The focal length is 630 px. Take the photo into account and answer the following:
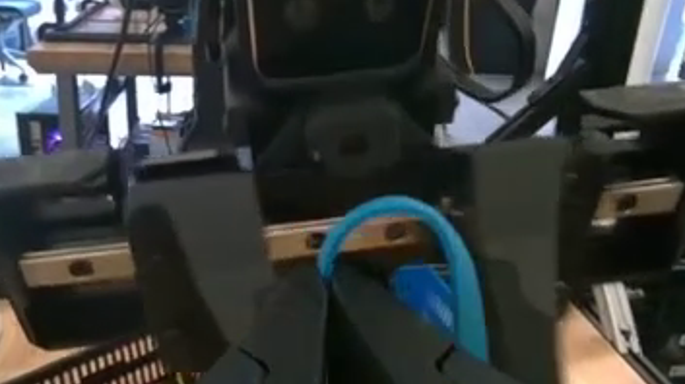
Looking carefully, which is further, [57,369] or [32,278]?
[57,369]

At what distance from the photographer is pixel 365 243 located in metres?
0.155

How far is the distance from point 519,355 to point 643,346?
69.2cm

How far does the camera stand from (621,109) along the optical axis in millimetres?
157

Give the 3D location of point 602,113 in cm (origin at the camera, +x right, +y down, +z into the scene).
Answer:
(6.1, -1.9, 15.6)

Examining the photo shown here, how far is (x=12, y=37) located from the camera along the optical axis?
403.0 centimetres

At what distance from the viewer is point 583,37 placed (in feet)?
1.969

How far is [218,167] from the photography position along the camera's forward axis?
14.9cm

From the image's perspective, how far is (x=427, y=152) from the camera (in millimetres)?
164

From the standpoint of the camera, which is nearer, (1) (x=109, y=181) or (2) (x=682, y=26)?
(1) (x=109, y=181)

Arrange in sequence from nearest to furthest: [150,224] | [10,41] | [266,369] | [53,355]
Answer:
[266,369] < [150,224] < [53,355] < [10,41]

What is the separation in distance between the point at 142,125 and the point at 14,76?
2.025 metres

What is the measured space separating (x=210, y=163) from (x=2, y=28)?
14.840 feet

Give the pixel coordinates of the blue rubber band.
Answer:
(468, 295)

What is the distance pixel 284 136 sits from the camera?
16.3cm

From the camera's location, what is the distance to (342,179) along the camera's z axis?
6.35 inches

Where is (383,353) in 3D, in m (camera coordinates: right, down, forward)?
(0.004, 0.019, 0.074)

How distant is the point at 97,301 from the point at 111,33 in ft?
6.283
